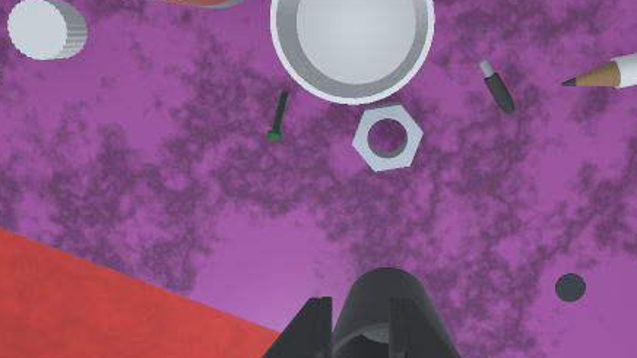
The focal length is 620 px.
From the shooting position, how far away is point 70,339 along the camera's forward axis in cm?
121.9

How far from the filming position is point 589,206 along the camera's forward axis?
39.6 cm

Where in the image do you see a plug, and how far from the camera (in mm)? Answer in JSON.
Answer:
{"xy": [497, 88], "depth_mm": 374}

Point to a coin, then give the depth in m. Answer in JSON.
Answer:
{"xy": [570, 287], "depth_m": 0.408}

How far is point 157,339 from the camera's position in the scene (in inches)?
47.42

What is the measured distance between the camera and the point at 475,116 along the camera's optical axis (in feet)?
1.275

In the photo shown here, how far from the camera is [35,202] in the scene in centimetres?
42.7

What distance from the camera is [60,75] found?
1.330ft

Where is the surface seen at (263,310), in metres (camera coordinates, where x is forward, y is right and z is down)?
(0.432, -0.038, 0.092)

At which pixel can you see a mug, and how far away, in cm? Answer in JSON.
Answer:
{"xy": [352, 18], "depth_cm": 37.7}

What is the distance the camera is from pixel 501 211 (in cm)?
40.2

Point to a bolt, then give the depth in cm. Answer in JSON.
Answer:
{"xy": [278, 117], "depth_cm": 39.3}

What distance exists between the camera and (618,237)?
39.9cm

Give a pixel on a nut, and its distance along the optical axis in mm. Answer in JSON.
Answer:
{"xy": [387, 157], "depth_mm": 384}
